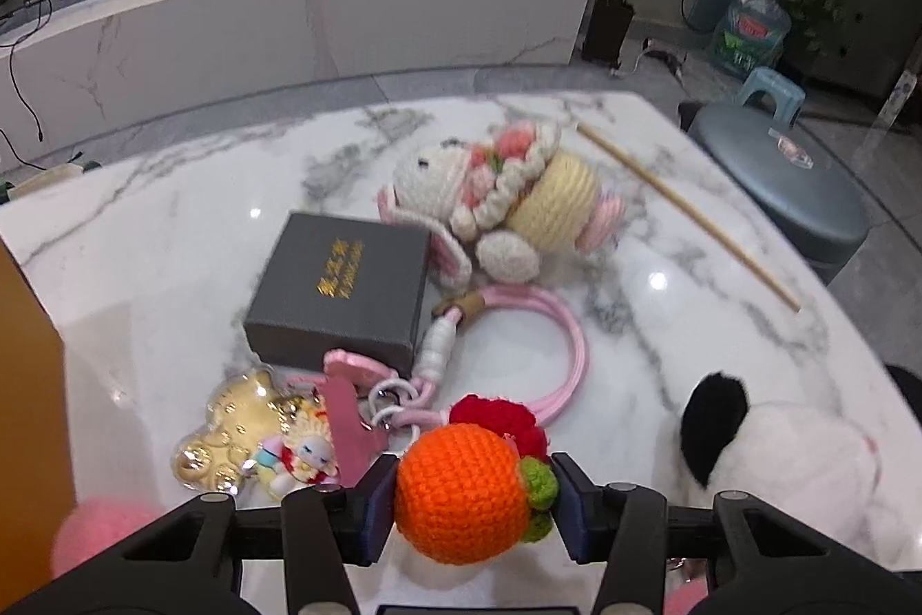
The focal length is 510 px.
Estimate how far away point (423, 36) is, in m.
1.155
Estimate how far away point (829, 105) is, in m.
1.989
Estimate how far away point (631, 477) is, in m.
0.228
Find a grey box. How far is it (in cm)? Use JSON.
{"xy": [338, 283], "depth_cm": 22.1}
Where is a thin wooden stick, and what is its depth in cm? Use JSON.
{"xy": [591, 133], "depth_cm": 39.0}
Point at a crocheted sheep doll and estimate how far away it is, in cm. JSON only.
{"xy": [518, 199], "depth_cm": 23.3}
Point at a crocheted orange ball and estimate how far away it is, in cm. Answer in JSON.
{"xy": [461, 501], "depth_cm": 12.1}
